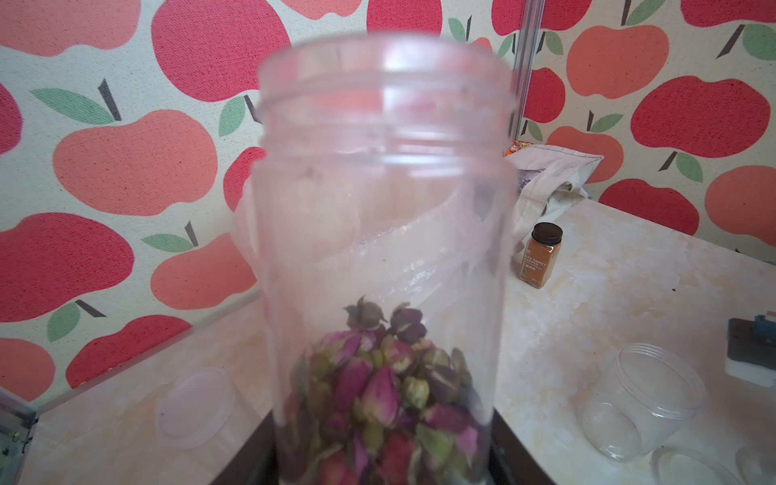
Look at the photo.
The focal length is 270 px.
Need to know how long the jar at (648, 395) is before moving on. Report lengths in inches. 5.2 in or so.
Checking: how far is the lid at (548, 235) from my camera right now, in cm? Looks like 44.1 cm.
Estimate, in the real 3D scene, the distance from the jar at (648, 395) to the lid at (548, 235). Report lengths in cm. Looks like 24.1 cm.
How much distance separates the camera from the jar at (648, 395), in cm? 24.5 cm, roughly.
